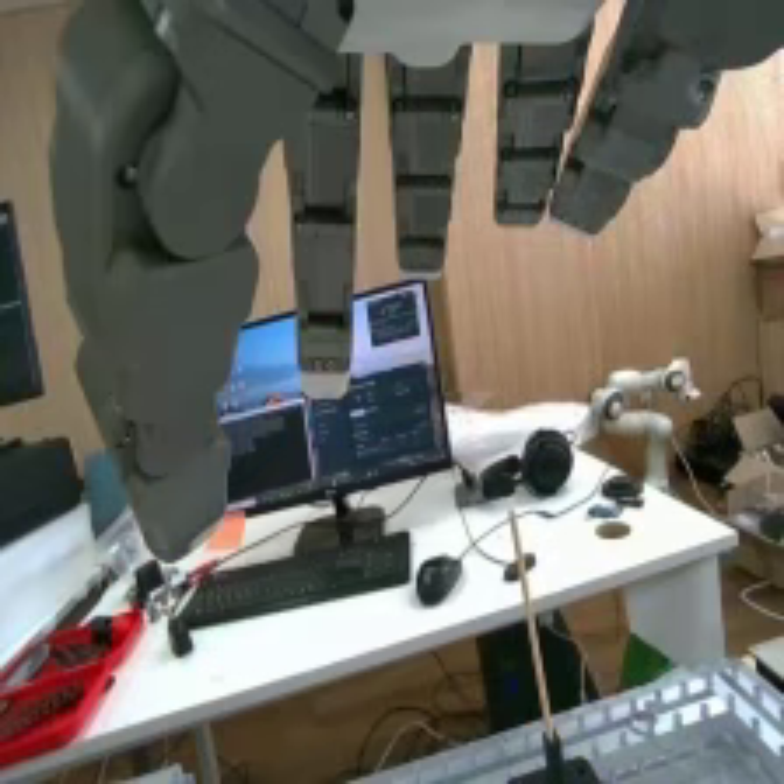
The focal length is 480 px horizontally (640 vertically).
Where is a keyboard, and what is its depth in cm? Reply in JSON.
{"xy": [313, 579], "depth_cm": 88.8}
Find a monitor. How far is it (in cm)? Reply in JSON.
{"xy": [288, 446], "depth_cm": 105.2}
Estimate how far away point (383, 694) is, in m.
1.756
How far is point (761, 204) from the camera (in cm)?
283.5
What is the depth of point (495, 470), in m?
1.103
